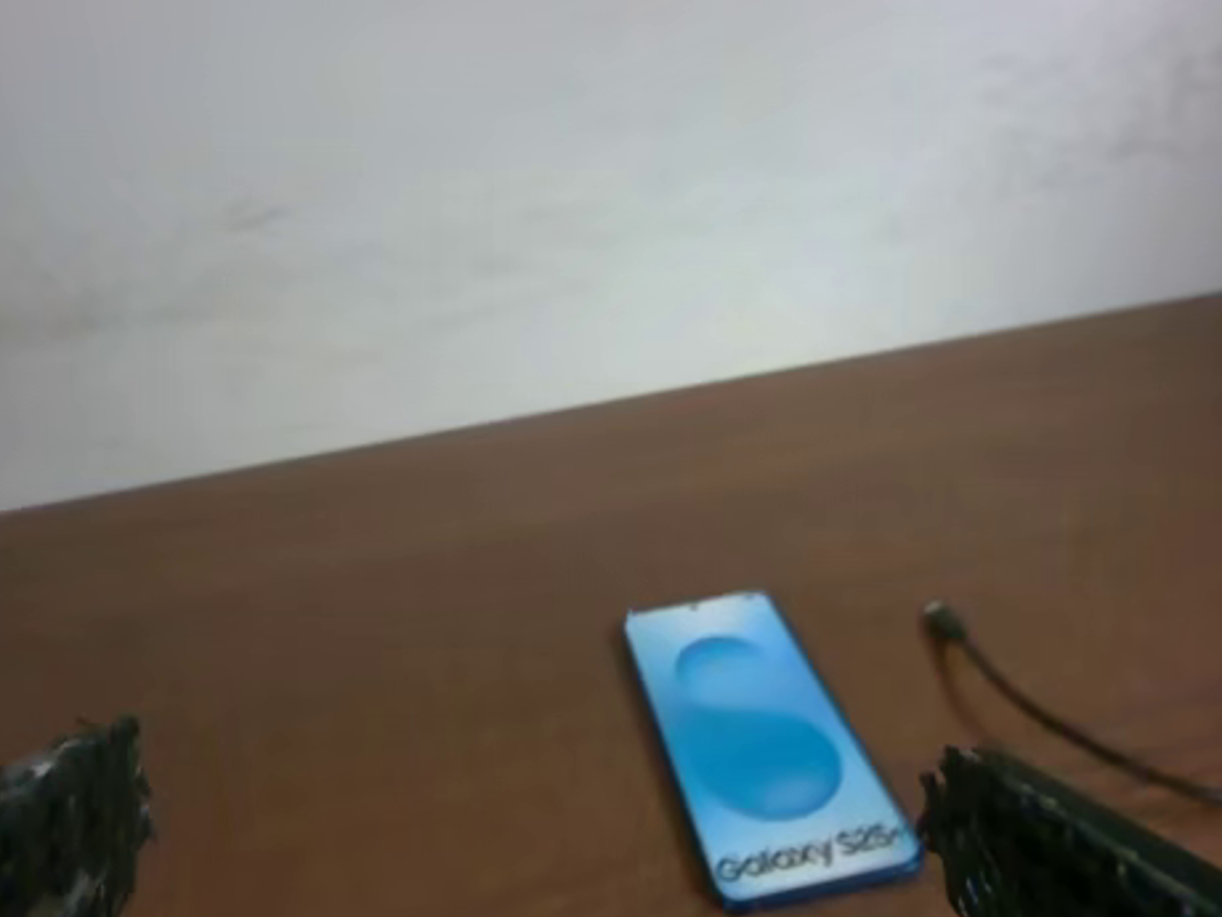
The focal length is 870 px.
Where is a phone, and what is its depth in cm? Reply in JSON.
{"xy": [803, 833], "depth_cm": 31.1}
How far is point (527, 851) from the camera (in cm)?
32.4
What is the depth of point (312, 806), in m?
0.351
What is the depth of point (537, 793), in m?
0.347
